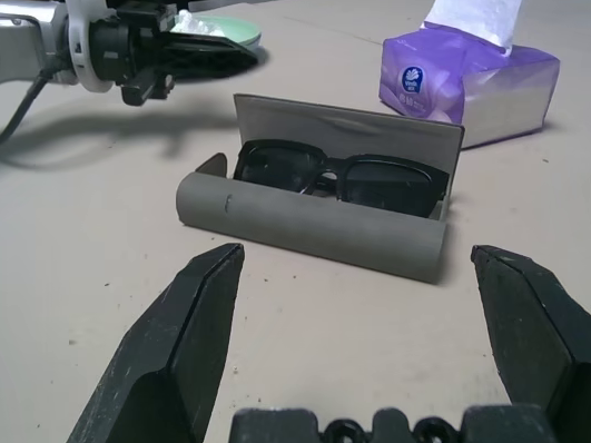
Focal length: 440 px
Range to the point at 528,76?
[a] 336 millimeters
[b] 173 millimeters
Answer: a
Guess how far the point at 279,432 is from the lens.
[a] 28 millimeters
[b] 62 millimeters
Answer: b
Estimate depth: the point at 246,33.
[a] 548 millimeters
[b] 1105 millimeters
Answer: a
